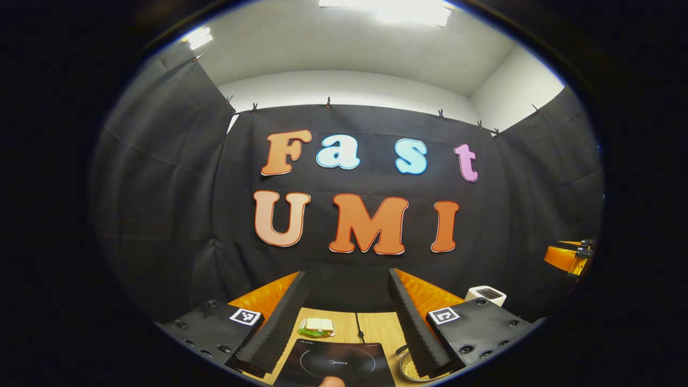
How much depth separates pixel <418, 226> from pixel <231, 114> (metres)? 0.231
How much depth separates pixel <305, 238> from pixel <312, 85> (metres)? 0.724
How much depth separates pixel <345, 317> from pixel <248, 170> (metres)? 0.296
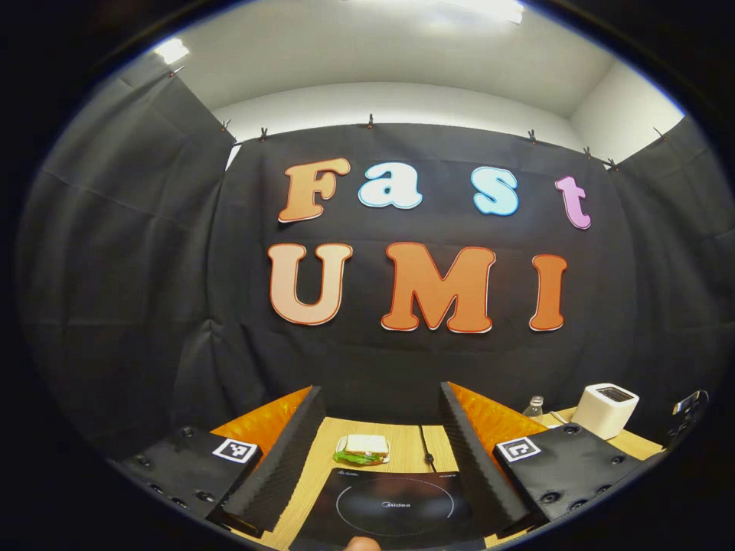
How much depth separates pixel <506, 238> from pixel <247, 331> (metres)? 0.134
